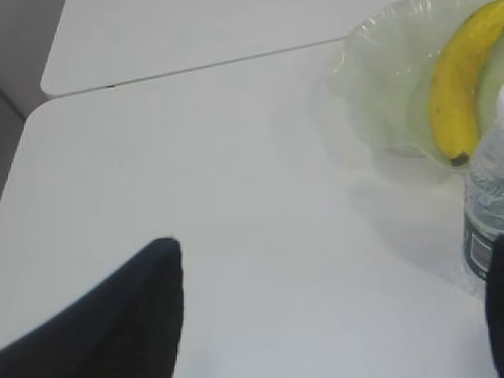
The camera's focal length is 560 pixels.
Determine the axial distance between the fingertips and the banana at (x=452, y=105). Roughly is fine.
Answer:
Approximately 13 inches
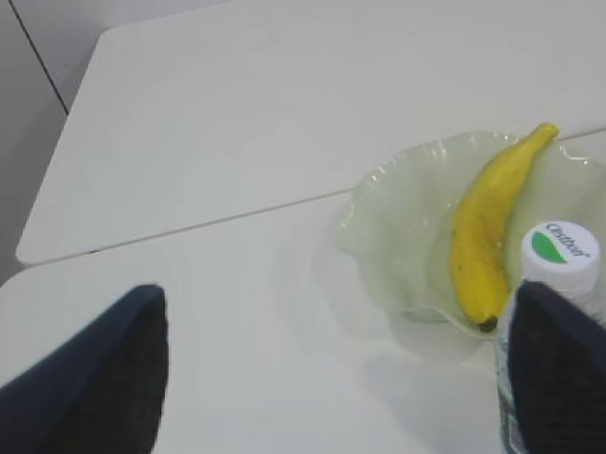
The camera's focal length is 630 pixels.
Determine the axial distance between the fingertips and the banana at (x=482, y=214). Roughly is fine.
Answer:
Approximately 13 inches
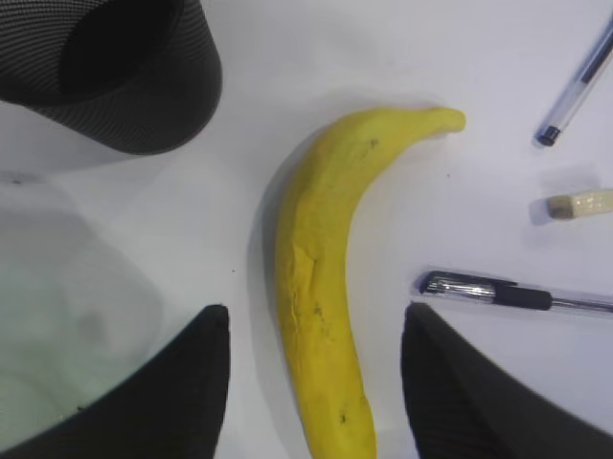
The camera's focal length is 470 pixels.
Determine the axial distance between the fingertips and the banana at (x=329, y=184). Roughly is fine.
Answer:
Approximately 4 inches
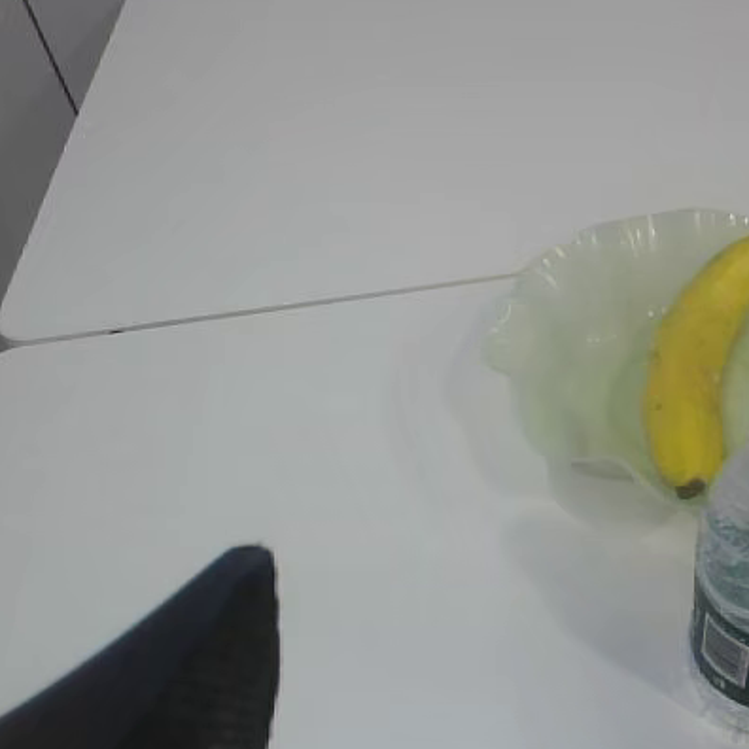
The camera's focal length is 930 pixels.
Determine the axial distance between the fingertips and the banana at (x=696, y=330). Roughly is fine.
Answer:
Approximately 14 inches
